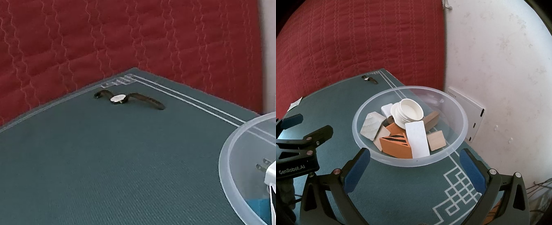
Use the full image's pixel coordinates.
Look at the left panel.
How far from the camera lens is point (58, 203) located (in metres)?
0.262

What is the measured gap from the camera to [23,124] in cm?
50.8

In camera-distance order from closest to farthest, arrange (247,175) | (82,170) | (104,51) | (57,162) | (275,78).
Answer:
(247,175) → (82,170) → (57,162) → (104,51) → (275,78)

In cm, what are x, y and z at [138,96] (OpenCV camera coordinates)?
(0.0, -2.9, 44.1)

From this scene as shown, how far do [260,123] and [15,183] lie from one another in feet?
1.083

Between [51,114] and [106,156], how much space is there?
240mm

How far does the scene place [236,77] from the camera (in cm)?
83.3

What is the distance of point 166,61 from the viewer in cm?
70.2

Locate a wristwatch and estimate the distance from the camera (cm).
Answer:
(126, 97), 46.3 cm

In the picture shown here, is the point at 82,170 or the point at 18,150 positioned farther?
the point at 18,150

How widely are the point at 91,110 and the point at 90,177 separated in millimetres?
202

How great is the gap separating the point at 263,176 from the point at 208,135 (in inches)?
4.18

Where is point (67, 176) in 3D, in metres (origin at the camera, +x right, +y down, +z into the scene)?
(-0.091, 0.076, 0.306)

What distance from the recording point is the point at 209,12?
2.352 ft

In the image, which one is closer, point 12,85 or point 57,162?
point 57,162

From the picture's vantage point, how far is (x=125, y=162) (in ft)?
1.001

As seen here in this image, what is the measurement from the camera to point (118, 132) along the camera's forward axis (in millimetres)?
375

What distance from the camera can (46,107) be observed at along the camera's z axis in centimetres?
55.4
